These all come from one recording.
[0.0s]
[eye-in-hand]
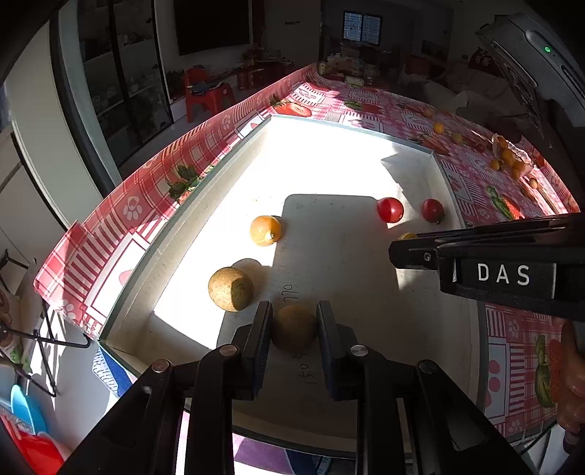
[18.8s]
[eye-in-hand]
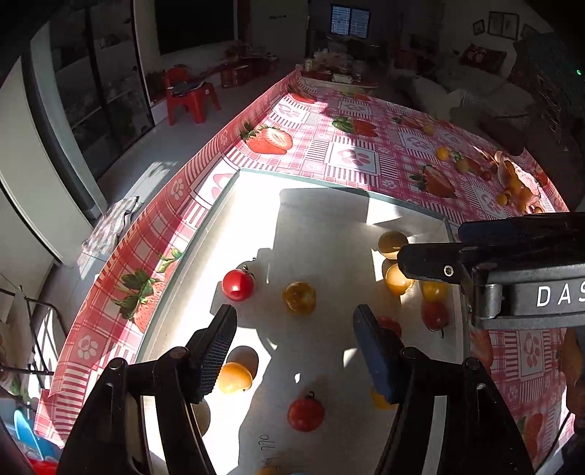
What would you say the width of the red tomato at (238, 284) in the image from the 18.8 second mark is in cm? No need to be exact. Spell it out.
two centimetres
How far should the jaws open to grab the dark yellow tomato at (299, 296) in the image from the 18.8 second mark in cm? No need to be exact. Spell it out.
two centimetres
